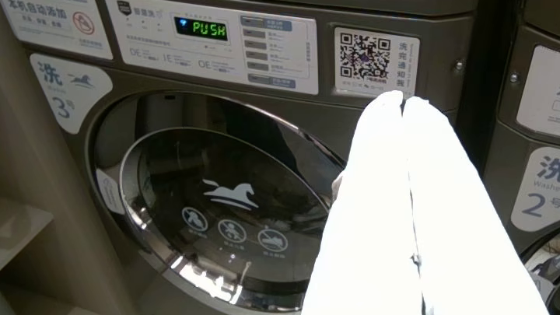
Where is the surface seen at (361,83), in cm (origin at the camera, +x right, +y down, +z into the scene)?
(10.3, -9.3, 62.9)

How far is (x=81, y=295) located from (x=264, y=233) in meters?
0.715

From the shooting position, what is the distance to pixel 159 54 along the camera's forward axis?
2.303 feet

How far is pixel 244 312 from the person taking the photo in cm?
104.8

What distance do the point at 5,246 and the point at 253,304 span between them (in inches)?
20.42

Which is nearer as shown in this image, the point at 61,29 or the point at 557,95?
the point at 557,95

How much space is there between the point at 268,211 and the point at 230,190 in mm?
71

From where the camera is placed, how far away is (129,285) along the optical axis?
4.117 feet

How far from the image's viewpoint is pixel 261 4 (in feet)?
1.953

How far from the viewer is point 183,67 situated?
2.299ft

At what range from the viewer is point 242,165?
0.808 m

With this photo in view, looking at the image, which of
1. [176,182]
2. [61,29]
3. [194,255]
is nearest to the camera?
[61,29]

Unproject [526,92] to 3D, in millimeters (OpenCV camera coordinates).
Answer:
(284, -74, 550)

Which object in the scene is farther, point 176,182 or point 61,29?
point 176,182

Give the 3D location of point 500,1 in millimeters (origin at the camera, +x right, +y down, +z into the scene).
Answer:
(247, -175, 537)

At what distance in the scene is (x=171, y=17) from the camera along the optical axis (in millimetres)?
654

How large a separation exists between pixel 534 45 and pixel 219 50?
14.96 inches

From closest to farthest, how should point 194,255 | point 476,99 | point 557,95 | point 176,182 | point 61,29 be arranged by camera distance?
point 557,95, point 476,99, point 61,29, point 176,182, point 194,255

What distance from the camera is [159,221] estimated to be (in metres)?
1.009

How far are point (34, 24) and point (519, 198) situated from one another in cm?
71.0

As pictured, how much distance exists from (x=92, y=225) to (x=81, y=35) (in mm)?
526

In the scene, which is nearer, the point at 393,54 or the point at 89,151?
the point at 393,54

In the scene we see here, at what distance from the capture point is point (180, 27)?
65.8 centimetres
